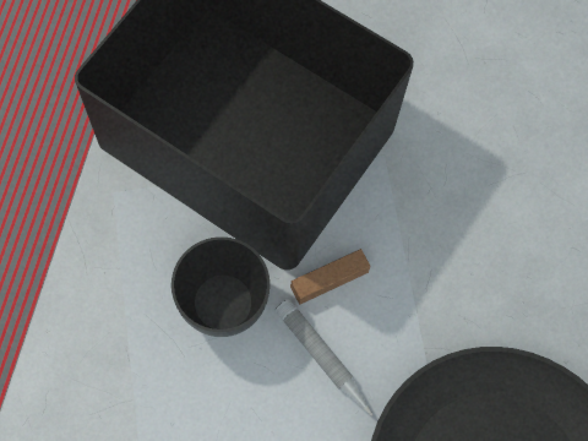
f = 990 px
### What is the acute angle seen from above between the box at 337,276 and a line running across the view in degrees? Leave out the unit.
26

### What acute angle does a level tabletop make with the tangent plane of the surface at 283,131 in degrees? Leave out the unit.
0

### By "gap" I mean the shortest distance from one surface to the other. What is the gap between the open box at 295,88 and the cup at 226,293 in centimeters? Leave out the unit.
1.6

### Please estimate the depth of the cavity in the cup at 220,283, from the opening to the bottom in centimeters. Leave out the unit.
6.6

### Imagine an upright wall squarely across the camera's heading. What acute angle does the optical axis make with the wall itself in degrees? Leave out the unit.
20

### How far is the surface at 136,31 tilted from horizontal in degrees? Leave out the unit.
90

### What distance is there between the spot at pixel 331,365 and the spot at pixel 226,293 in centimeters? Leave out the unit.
12.6

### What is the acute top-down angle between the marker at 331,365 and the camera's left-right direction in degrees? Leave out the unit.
51

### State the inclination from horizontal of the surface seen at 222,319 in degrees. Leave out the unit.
0

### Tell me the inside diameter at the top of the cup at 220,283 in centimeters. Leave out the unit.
8.6

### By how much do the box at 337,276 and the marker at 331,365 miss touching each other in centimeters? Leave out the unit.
0.6

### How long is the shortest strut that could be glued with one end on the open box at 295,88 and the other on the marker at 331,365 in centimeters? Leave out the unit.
3.3

